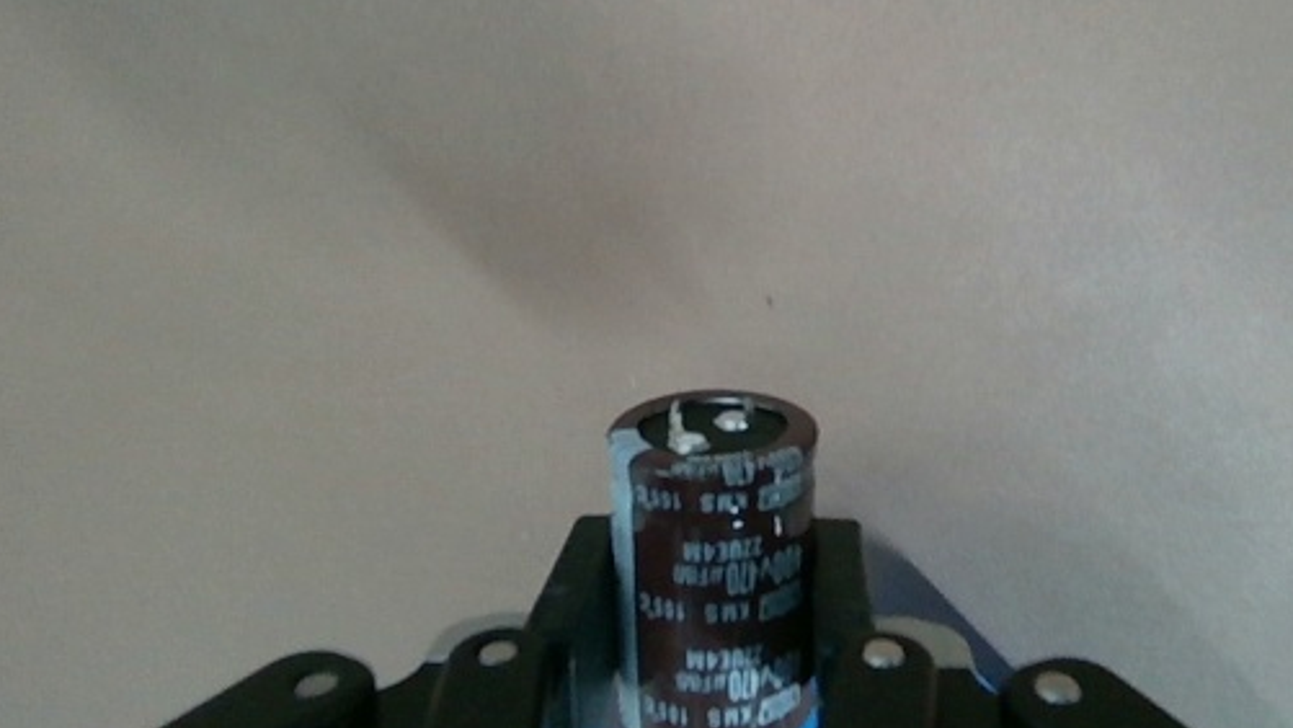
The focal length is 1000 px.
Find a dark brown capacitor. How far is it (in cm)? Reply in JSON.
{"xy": [711, 561], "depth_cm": 13.3}
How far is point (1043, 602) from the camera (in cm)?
26.2
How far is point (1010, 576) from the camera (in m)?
0.260
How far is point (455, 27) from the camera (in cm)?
22.7
